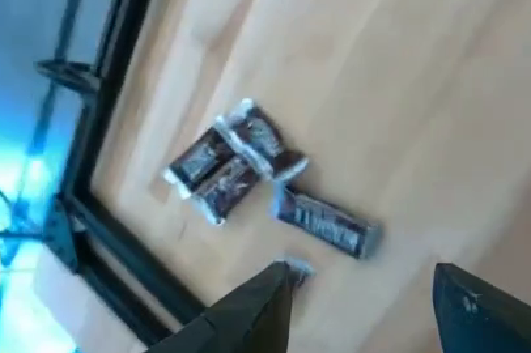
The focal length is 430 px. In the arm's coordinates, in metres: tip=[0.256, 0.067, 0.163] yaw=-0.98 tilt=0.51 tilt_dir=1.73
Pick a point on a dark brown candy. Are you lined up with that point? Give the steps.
Dark brown candy: at (353, 234)
Going straight down, the gripper lands at: (475, 204)
Offset right in the picture ≈ -0.079 m
Offset up in the picture ≈ -0.024 m
Picture right, in the arm's axes = (cos(yaw), sin(yaw)) = (cos(-0.98), sin(-0.98)) = (0.557, -0.830)
Picture up, in the arm's axes = (-sin(yaw), cos(yaw)) = (0.830, 0.557)
Move = offset right × picture right + offset up × picture up = -0.079 × (0.557, -0.830) + (-0.024) × (0.830, 0.557) = (-0.064, 0.052) m
New position = tip + move = (0.256, 0.067) + (-0.064, 0.052) = (0.192, 0.119) m
Distance to move = √((-0.064)² + 0.052²) = 0.082 m
Lined up (within 0.02 m)? 0.082 ≥ 0.02, so no
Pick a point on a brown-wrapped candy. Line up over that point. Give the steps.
Brown-wrapped candy: at (208, 154)
Going straight down, the gripper lands at: (475, 204)
Offset right in the picture ≈ -0.203 m
Offset up in the picture ≈ 0.031 m
Picture right, in the arm's axes = (cos(yaw), sin(yaw)) = (cos(-0.98), sin(-0.98)) = (0.557, -0.830)
Picture up, in the arm's axes = (-sin(yaw), cos(yaw)) = (0.830, 0.557)
Move = offset right × picture right + offset up × picture up = -0.203 × (0.557, -0.830) + 0.031 × (0.830, 0.557) = (-0.087, 0.186) m
New position = tip + move = (0.256, 0.067) + (-0.087, 0.186) = (0.169, 0.253) m
Distance to move = √((-0.087)² + 0.186²) = 0.205 m
Lined up before moving (within 0.02 m)? 0.205 ≥ 0.02, so no
